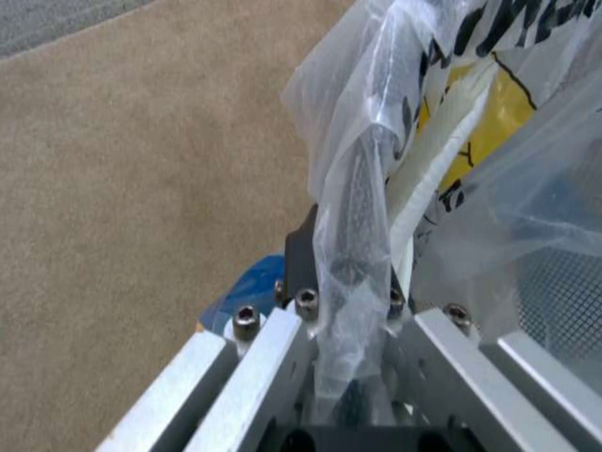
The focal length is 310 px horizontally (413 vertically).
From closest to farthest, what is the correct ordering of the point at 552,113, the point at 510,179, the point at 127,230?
the point at 552,113 → the point at 510,179 → the point at 127,230

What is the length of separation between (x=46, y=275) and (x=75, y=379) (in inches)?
4.88

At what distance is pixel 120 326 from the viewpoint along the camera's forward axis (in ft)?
1.441

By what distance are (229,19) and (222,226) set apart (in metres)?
0.433

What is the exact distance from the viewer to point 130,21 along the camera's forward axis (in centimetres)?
65.2

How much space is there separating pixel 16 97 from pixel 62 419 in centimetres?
41.2

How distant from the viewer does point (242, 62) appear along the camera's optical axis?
708mm

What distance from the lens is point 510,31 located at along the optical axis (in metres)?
0.118

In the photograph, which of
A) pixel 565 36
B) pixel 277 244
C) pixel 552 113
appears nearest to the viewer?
pixel 565 36

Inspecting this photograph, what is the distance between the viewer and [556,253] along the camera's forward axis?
0.651ft

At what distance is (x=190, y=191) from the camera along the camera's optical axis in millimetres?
550

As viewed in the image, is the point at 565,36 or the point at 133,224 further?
the point at 133,224

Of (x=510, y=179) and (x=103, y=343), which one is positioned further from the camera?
(x=103, y=343)

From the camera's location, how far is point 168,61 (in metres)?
0.643

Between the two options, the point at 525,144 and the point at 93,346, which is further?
the point at 93,346

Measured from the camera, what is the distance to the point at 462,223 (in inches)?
8.75

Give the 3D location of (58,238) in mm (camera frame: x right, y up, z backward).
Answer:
(-364, -13, -456)

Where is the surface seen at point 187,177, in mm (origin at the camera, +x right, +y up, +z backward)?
(-206, 68, -558)

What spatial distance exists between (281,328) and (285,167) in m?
0.561

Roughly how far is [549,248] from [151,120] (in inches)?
23.88

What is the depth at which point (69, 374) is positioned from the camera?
1.314ft

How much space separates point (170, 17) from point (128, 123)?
0.251 metres

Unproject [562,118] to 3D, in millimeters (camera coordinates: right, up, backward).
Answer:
(140, 43, -163)
